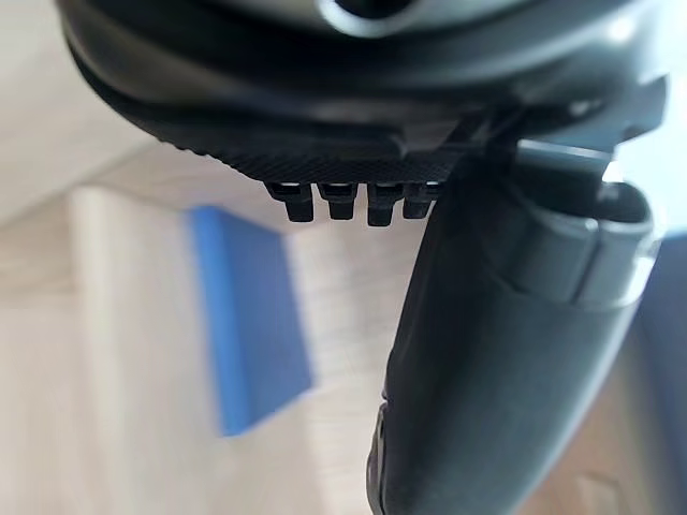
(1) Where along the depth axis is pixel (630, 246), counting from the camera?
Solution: 4.5cm or so.
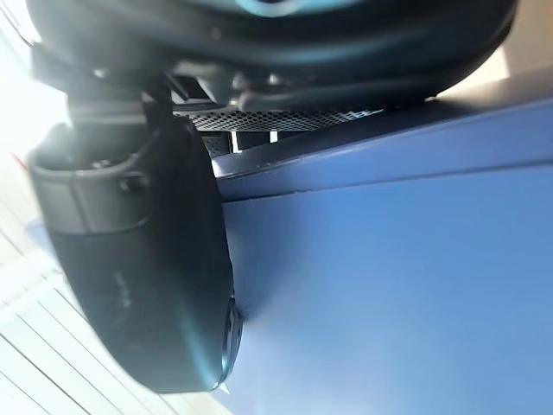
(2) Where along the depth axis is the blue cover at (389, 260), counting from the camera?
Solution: 5.7cm or so.
